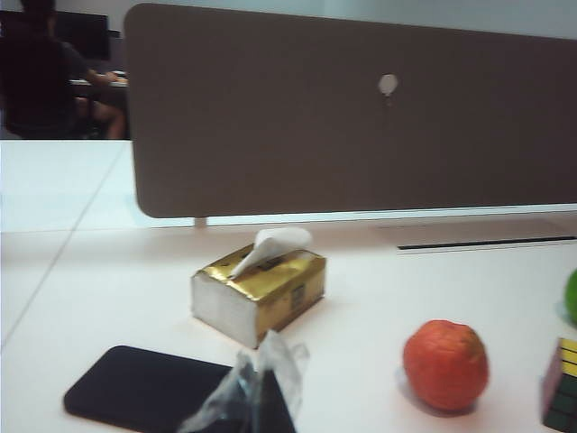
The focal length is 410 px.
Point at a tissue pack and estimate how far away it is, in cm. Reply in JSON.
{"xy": [259, 292], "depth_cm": 42.3}
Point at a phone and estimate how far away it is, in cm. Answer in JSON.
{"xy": [145, 391], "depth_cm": 35.9}
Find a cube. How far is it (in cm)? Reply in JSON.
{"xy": [563, 383], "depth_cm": 34.0}
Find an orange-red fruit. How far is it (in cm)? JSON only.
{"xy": [446, 365], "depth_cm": 34.2}
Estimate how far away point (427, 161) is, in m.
0.771
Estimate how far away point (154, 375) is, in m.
0.375
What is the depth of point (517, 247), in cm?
71.3
